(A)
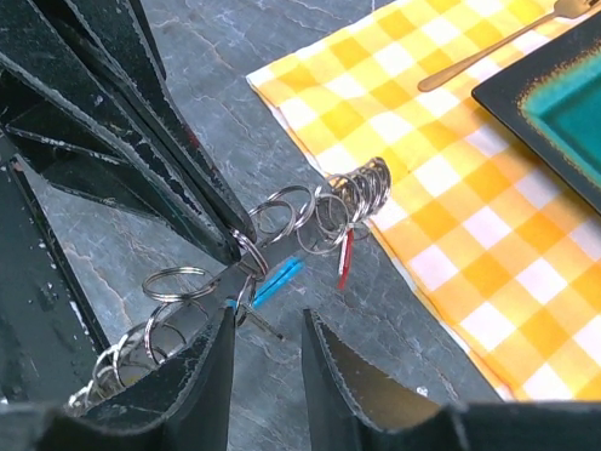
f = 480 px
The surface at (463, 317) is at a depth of 30.4 centimetres.
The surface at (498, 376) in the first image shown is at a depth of 28.9 centimetres.
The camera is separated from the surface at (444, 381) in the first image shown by 29.3 centimetres.
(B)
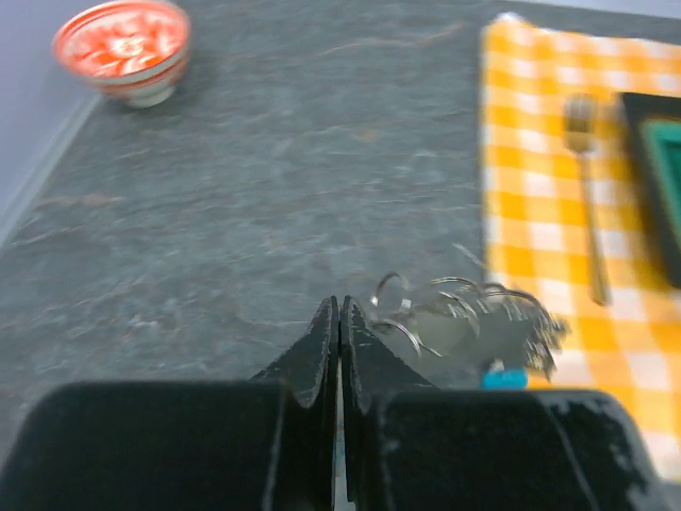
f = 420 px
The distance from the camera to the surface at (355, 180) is 35.9 centimetres.
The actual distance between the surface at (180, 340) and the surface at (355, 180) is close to 18.8 centimetres.
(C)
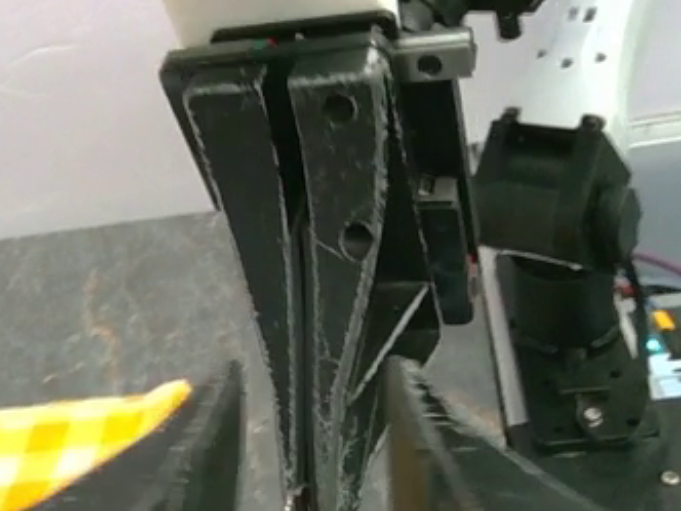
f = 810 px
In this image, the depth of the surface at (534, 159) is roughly 42.9 centimetres.
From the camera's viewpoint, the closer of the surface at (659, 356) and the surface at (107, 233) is the surface at (659, 356).
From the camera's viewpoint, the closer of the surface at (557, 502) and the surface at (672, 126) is the surface at (557, 502).
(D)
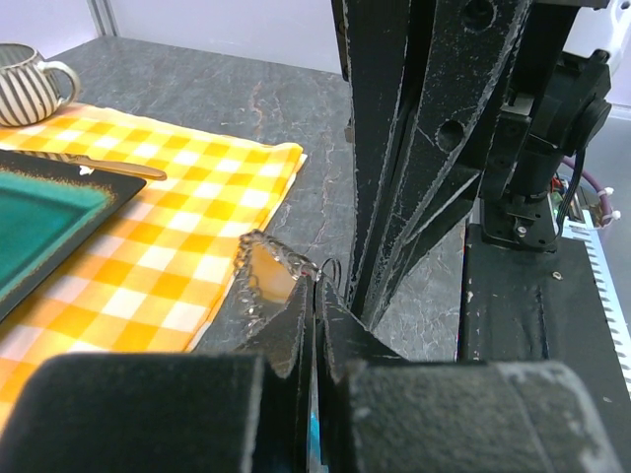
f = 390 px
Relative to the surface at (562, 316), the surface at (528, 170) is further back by 7.3 centimetres.
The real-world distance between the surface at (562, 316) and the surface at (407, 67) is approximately 28.7 centimetres.
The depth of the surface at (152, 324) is 28.6 centimetres.
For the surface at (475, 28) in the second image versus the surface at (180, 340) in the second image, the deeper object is the surface at (475, 28) in the second image.
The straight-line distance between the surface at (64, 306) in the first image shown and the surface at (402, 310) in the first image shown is 22.4 centimetres.
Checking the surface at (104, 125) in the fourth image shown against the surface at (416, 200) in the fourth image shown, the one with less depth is the surface at (416, 200) in the fourth image shown.
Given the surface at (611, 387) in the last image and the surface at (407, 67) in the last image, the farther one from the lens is the surface at (611, 387) in the last image.
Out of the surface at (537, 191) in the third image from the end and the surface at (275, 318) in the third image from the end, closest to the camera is the surface at (275, 318) in the third image from the end.
